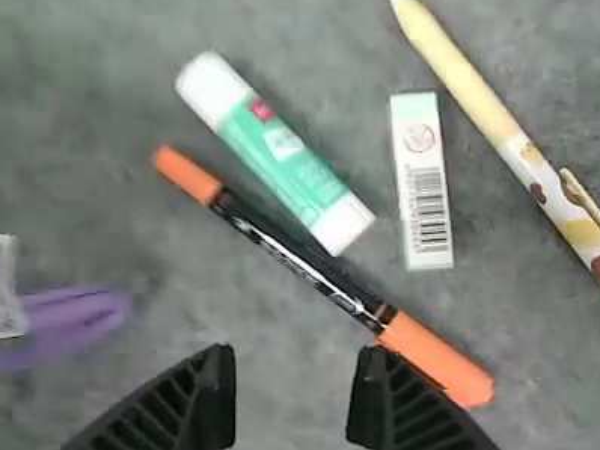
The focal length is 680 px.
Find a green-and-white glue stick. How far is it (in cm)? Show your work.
Location: (275, 153)
Edge pixels: (189, 64), (355, 237)
Span in the image = √((355 − 189)² + (237 − 64)²) = 240 px
Actual span ≈ 8.2 cm
Distance from the camera = focal length × actual span ÷ span in the image = 680 × 8.2 ÷ 240 = 23.2 cm
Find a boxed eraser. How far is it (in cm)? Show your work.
Location: (419, 178)
Edge pixels: (411, 92), (430, 269)
Span in the image = √((430 − 411)² + (269 − 92)²) = 178 px
Actual span ≈ 6.0 cm
Distance from the camera = focal length × actual span ÷ span in the image = 680 × 6.0 ÷ 178 = 22.9 cm
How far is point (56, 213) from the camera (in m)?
0.246
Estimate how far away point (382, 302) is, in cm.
22.9
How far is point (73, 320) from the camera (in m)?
0.221
